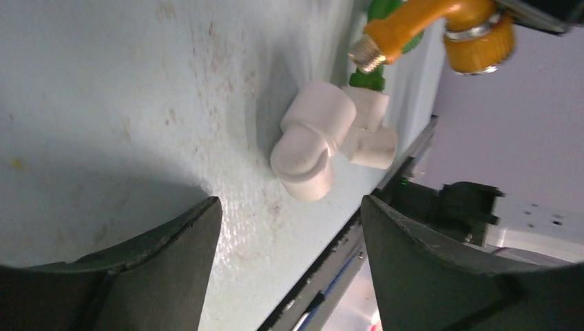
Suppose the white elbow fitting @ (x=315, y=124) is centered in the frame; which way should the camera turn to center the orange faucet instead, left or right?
right
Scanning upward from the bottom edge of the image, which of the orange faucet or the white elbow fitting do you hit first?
the white elbow fitting
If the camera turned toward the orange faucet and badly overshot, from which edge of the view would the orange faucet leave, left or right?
left
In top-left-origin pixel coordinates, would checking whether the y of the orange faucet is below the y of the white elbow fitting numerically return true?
yes
